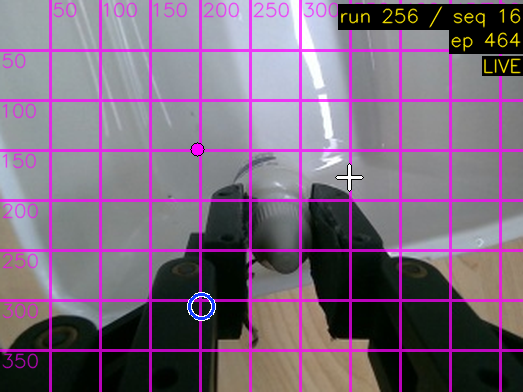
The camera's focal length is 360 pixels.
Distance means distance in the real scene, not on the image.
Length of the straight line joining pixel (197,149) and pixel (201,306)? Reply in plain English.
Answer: Close to 178 mm.
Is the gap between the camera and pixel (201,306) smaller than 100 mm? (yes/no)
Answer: yes
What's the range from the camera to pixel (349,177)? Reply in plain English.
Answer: Somewhere near 229 mm.
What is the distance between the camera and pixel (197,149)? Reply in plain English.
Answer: Its depth is about 229 mm.
